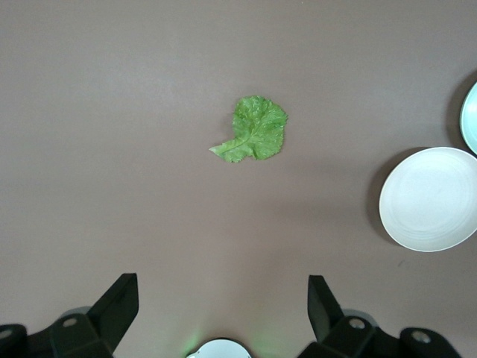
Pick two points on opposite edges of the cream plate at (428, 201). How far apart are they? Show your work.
True size ≈ 21.9 cm
Edges: (428, 149), (428, 251)
Apparent size = 251 - 149 = 102 px
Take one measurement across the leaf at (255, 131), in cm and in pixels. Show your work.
True size ≈ 14.3 cm
Edges: (237, 162), (273, 102)
Apparent size = √((273 - 237)² + (162 - 102)²) = 70 px
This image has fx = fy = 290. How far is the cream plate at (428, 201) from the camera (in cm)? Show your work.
Depth = focal length × true size / apparent size = 290 × 21.9 / 102 = 62.3 cm
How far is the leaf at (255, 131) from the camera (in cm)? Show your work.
Depth = focal length × true size / apparent size = 290 × 14.3 / 70 = 59.2 cm
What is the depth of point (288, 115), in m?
0.60
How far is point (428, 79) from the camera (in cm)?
56.8
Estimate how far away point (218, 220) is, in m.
0.65
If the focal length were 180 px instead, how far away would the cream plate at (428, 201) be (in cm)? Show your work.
Depth = focal length × true size / apparent size = 180 × 21.9 / 102 = 38.6 cm
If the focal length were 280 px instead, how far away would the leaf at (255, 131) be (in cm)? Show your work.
Depth = focal length × true size / apparent size = 280 × 14.3 / 70 = 57.2 cm
